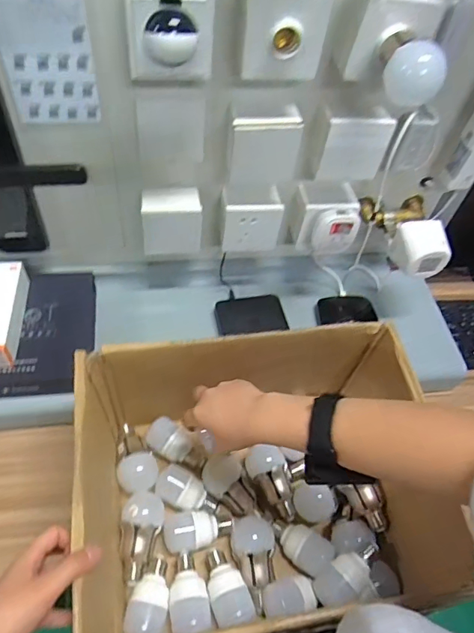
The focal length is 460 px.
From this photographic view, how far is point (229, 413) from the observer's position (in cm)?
47.7

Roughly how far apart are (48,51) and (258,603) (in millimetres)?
712

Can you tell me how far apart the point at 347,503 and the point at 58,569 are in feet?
1.312

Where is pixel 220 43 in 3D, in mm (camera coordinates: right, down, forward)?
(-20, -325, 562)

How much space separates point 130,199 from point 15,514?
508 millimetres

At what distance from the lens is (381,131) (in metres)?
0.616

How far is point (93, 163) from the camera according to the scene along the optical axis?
672 millimetres

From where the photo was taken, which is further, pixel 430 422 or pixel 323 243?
pixel 323 243

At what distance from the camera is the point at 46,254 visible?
2.653 feet

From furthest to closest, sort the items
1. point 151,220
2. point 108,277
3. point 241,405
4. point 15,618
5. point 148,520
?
1. point 108,277
2. point 151,220
3. point 148,520
4. point 241,405
5. point 15,618

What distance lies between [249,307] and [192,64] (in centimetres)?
39.6

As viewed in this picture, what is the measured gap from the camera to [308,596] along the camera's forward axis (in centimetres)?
56.3

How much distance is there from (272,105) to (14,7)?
1.016 ft

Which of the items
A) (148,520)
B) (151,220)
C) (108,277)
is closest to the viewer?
(148,520)

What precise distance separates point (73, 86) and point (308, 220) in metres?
0.373

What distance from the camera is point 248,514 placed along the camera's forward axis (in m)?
0.656

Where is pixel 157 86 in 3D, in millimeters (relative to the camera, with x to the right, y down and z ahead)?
(-97, -280, 573)

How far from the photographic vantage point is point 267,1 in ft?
1.564

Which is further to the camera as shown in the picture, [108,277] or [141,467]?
[108,277]

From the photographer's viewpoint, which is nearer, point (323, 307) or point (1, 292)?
point (1, 292)

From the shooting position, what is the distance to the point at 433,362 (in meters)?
0.897

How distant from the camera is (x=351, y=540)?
615 mm

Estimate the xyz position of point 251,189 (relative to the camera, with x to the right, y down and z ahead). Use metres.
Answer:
(0.025, -0.227, 0.841)
